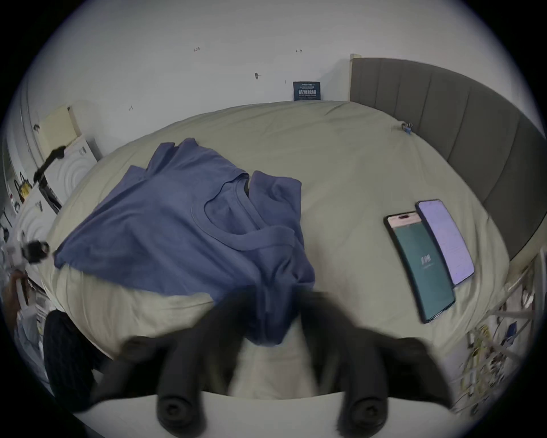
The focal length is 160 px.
the spot at column 361, row 311 depth from viewpoint: 0.138 meters
the spot at column 343, row 261 depth from viewpoint: 0.177 meters
the spot at column 328, row 240 depth from viewpoint: 0.196 meters
the spot at column 165, row 149 depth from viewpoint: 0.360 meters
the spot at column 155, row 238 depth from viewpoint: 0.192 meters
the spot at column 138, row 281 depth from viewpoint: 0.158 meters
